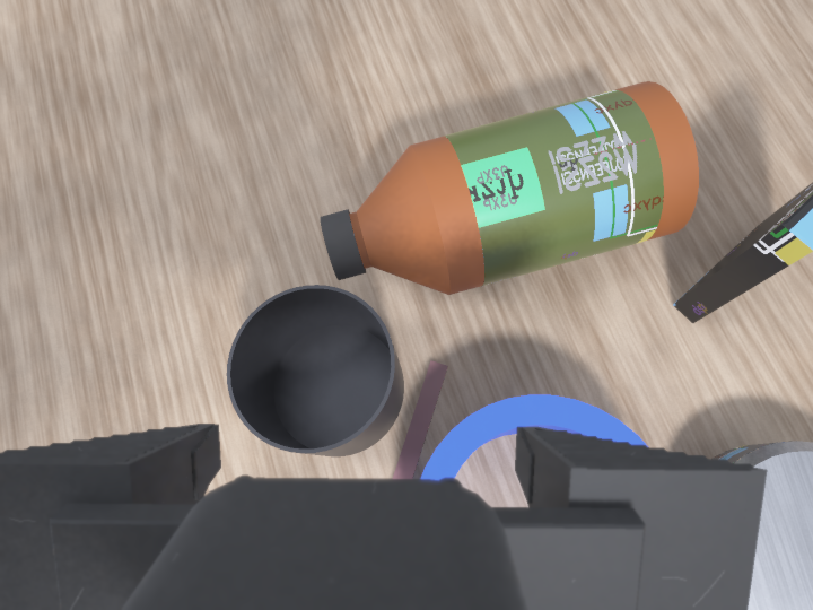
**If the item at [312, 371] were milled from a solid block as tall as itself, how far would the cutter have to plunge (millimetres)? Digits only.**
56

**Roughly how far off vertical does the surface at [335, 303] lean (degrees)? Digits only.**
0

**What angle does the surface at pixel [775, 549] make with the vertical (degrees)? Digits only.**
90

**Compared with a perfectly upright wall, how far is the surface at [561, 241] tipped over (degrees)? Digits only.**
25

